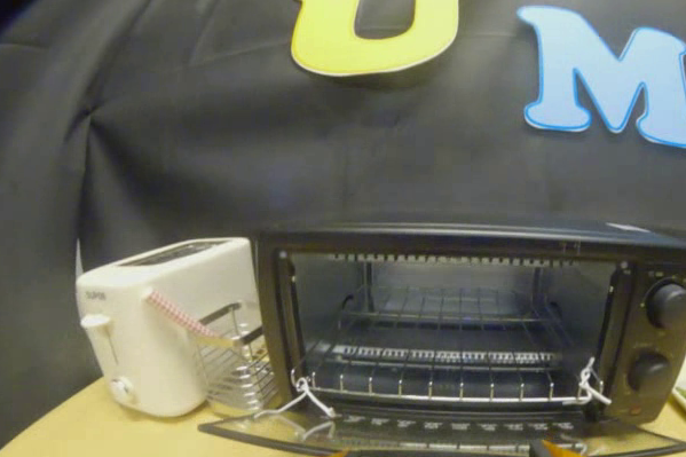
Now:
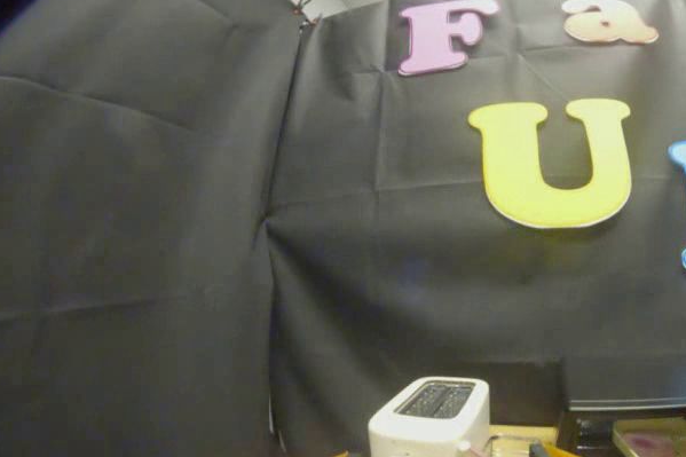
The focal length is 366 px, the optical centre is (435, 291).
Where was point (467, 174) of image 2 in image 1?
[278, 38]
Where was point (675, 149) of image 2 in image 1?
[525, 11]
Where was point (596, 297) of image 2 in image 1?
[403, 154]
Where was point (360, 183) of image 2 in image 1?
[176, 64]
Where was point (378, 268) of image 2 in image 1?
[175, 143]
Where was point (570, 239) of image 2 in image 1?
[383, 92]
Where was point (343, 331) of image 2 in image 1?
[143, 219]
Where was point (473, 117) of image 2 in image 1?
out of view
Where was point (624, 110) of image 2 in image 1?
out of view
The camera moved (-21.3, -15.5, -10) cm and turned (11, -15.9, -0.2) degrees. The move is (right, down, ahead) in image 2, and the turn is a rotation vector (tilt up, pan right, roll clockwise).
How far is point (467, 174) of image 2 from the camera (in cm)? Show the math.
Match in image 1: (278, 38)
Lens distortion: too large to triangulate
Depth by eye ≈ 74.9 cm
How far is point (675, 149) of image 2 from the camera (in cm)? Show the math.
Match in image 1: (525, 11)
Lens distortion: too large to triangulate
Depth by eye ≈ 62.0 cm
